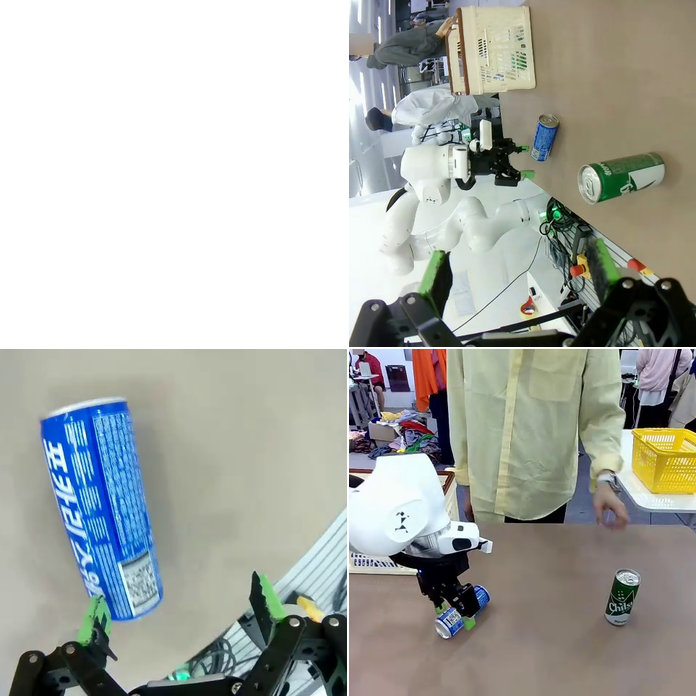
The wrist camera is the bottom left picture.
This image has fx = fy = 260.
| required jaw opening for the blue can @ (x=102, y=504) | 4.9 cm |
